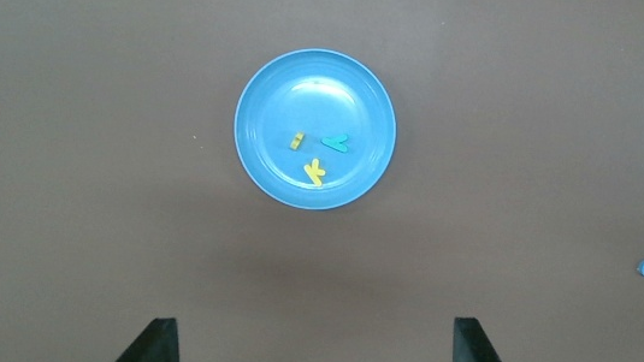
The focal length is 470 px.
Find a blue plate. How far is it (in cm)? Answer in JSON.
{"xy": [317, 93], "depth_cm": 58.7}
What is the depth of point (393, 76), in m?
0.593
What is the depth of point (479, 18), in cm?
58.7
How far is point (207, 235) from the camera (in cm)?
61.0
